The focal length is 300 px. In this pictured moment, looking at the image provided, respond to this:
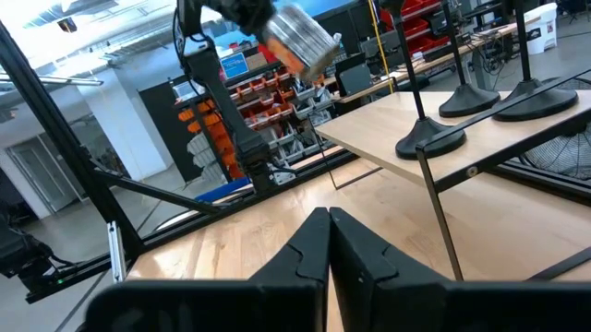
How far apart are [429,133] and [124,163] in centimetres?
540.7

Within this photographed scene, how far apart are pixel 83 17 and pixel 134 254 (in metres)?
4.46

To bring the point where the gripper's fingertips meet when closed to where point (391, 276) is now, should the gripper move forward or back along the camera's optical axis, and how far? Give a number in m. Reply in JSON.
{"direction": "back", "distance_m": 0.051}

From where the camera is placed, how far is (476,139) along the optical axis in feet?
0.93

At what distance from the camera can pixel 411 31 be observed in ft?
15.51

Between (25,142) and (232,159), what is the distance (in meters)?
3.98

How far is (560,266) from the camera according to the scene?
0.963 feet

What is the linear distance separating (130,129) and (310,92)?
3.71m

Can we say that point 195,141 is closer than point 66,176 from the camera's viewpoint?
Yes

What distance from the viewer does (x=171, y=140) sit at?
173.32 inches

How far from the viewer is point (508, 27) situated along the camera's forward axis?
2542mm

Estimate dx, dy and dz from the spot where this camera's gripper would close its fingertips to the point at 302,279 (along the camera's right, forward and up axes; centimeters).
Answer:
(-1.0, -5.2, -0.3)

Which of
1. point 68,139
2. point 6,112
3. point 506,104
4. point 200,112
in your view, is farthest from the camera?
point 6,112

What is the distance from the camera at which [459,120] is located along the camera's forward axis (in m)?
0.35

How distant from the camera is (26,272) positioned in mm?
717

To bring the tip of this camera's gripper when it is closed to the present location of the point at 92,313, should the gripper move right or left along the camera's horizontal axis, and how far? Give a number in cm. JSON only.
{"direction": "left", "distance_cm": 3.5}

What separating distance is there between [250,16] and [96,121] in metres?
5.26

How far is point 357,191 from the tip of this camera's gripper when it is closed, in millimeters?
522

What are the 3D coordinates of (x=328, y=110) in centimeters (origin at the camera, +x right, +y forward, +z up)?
(25.1, 240.4, 46.1)

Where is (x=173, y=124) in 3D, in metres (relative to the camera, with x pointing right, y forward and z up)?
(-1.799, 4.302, 0.629)

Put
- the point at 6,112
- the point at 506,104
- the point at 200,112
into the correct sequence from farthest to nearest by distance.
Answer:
1. the point at 6,112
2. the point at 200,112
3. the point at 506,104

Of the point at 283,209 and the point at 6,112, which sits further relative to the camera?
the point at 6,112

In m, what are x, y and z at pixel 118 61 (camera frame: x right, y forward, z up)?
(-2.750, 4.541, 1.635)

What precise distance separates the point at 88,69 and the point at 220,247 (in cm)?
499.6

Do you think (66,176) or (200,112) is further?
(66,176)

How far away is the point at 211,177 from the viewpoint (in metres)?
3.01

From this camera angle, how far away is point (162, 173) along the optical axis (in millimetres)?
4988
